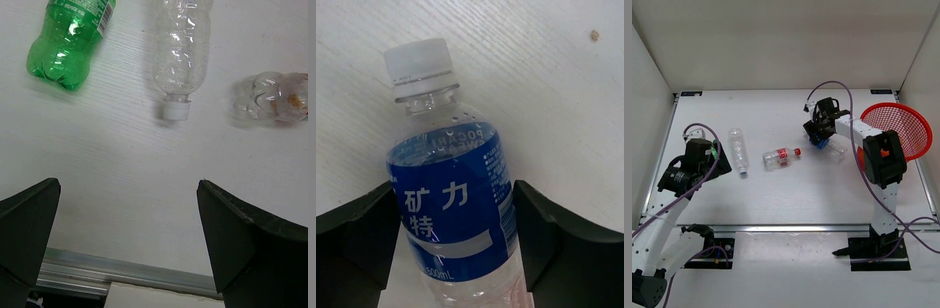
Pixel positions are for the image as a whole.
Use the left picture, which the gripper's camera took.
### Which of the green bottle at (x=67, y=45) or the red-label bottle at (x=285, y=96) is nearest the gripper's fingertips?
the green bottle

